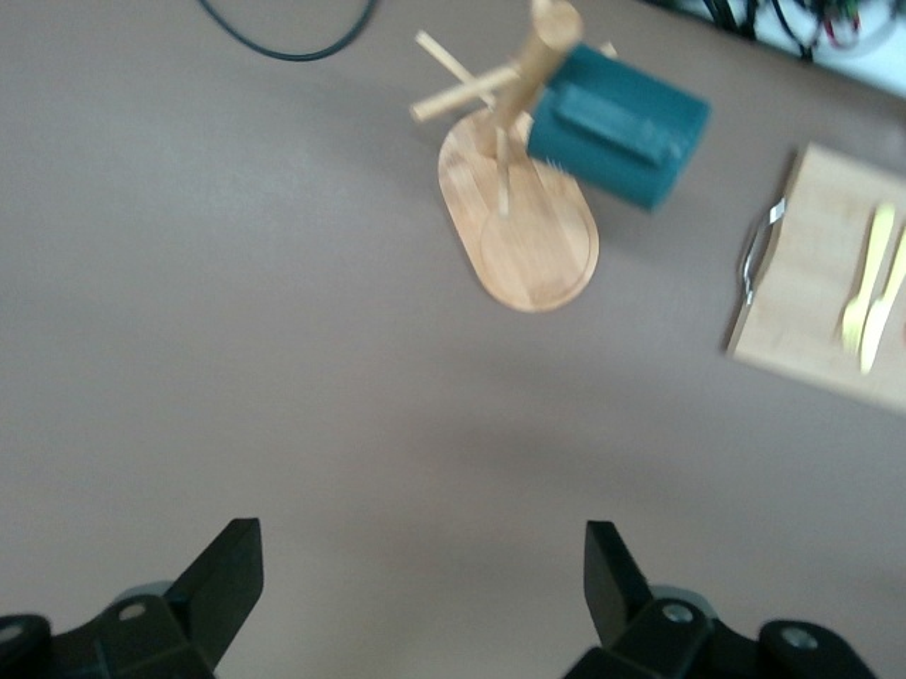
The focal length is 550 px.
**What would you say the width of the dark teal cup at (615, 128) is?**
98 millimeters

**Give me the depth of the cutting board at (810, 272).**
608 millimeters

